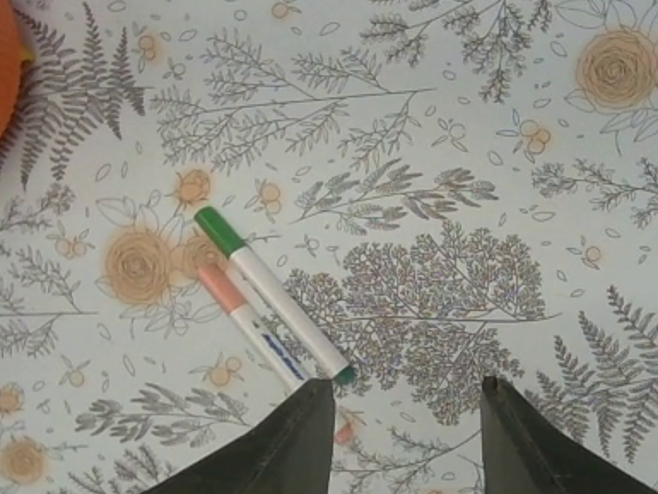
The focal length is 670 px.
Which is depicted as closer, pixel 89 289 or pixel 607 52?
pixel 607 52

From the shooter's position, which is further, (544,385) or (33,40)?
(33,40)

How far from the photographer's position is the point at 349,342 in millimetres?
365

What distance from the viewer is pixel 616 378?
1.074ft

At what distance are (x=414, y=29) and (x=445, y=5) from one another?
0.065ft

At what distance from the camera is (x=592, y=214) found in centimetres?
33.2

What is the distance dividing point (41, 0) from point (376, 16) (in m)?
0.19

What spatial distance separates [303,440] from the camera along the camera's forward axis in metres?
0.11

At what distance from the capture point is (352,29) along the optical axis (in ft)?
1.20

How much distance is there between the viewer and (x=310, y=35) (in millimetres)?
372

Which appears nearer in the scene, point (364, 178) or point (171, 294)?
point (364, 178)

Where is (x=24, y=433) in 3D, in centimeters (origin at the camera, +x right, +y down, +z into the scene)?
(-18.2, 11.3, 41.7)

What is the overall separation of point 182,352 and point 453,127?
0.20 meters

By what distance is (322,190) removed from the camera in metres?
0.37

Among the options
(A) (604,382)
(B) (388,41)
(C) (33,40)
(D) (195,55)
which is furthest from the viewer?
(C) (33,40)

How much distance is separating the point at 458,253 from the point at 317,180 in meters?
0.09

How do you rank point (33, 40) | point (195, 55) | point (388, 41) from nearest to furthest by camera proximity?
1. point (388, 41)
2. point (195, 55)
3. point (33, 40)

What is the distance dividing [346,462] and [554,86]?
22.9cm

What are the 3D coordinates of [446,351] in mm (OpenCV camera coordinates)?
(63, 56, 351)

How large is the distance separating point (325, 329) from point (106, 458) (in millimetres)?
156

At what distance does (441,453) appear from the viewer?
35.1cm

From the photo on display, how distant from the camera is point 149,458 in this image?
396 millimetres

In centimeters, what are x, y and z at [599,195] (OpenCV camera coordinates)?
(13.7, -2.6, 33.1)
